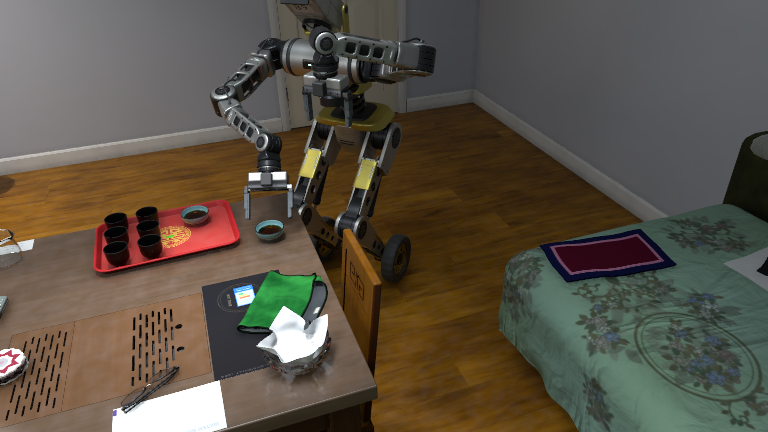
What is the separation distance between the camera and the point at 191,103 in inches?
142.73

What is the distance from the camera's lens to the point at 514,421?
1838 mm

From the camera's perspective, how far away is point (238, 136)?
3.819m

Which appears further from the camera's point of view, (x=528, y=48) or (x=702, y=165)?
(x=528, y=48)

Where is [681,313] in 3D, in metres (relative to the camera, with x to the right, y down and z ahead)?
(0.801, 0.263, 1.548)

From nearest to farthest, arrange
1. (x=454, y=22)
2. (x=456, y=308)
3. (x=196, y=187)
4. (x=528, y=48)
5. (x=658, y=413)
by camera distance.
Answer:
(x=658, y=413) → (x=456, y=308) → (x=196, y=187) → (x=528, y=48) → (x=454, y=22)

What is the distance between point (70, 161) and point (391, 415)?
2.748 metres

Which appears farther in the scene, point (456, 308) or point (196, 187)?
point (196, 187)

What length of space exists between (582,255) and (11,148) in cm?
329.2

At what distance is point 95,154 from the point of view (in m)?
3.565

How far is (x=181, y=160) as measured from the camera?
3558 mm

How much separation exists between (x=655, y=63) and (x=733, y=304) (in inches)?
54.98

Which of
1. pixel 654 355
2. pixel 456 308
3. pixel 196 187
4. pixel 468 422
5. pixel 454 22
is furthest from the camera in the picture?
pixel 454 22

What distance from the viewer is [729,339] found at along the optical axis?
57.45 inches

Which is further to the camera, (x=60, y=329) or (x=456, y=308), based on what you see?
(x=456, y=308)

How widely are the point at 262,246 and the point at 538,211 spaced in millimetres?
1735

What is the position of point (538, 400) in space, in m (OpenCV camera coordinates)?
(0.513, 0.612, 1.907)

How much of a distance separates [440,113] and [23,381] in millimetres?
3313

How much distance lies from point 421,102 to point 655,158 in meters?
1.857

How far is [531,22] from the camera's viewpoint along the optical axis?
3424 millimetres

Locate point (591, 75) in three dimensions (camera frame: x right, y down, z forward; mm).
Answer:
(1086, -735, 3009)

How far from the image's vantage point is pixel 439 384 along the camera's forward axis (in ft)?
6.484

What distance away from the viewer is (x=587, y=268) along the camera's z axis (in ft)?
5.626
